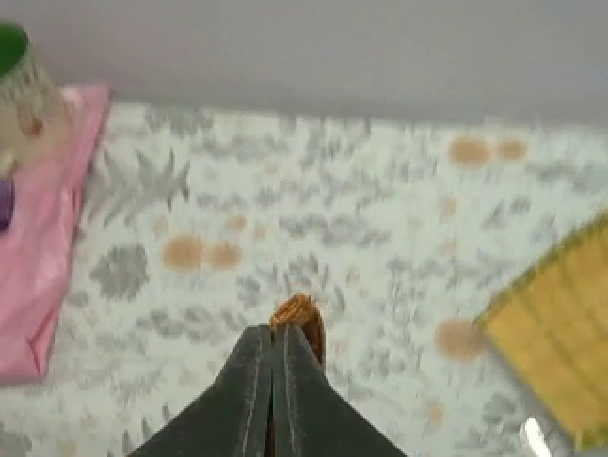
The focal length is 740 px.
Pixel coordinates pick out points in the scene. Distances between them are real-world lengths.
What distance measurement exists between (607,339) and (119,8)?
1.783ft

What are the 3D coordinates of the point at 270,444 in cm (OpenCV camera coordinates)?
(-0.4, 2.7, 9.0)

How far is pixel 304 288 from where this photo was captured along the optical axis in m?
0.655

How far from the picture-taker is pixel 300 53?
2.407 ft

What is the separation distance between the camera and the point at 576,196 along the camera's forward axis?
2.240 ft

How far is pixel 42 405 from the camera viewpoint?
61.5 cm

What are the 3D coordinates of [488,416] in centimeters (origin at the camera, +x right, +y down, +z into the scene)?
(14.3, 14.6, 57.4)

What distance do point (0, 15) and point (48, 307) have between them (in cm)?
33.5

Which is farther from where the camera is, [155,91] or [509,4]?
[155,91]

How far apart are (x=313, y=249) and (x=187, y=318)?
13.0 cm

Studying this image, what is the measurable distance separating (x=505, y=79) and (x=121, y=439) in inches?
18.71

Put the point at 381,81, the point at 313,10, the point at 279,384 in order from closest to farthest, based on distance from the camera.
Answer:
the point at 279,384 → the point at 313,10 → the point at 381,81

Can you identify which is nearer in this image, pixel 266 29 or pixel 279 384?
pixel 279 384

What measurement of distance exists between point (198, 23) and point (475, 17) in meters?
0.264

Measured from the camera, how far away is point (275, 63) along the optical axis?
74.9cm

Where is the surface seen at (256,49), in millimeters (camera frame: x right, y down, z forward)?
(-47, -178, 741)

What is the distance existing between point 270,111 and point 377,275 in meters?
0.230

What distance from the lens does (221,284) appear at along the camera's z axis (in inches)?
26.24

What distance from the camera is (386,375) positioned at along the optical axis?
60.3 cm

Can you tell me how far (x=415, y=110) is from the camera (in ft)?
2.502

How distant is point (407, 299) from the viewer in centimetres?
63.9

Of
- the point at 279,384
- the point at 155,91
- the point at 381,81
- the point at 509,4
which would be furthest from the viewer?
the point at 155,91
